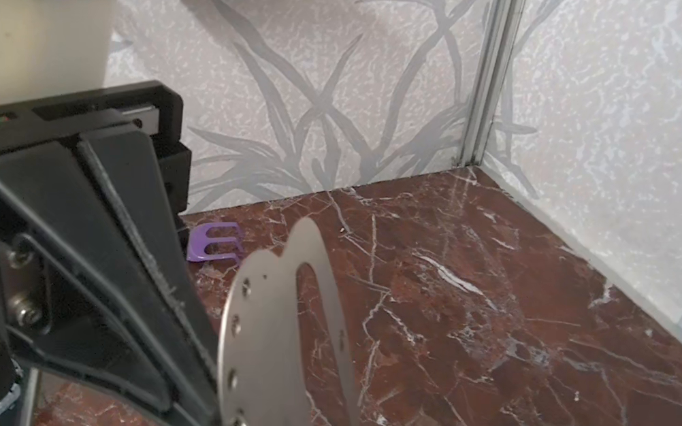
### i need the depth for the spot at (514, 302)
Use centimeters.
63.4 cm

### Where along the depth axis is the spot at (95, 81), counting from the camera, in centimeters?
13.4 cm

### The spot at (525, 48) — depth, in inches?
30.9 in

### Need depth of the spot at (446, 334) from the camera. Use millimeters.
580 mm

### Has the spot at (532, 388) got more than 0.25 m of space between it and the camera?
yes

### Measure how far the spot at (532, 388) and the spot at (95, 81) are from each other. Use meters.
0.531 m

